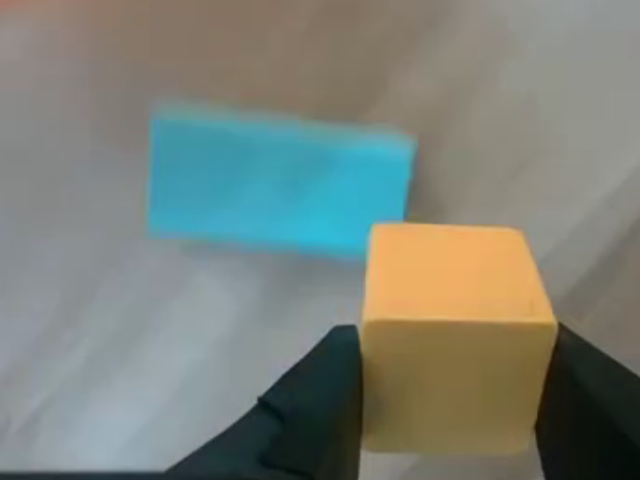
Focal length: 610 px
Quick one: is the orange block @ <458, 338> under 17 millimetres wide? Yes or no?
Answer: No.
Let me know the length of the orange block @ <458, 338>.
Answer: Looks like 41 millimetres.
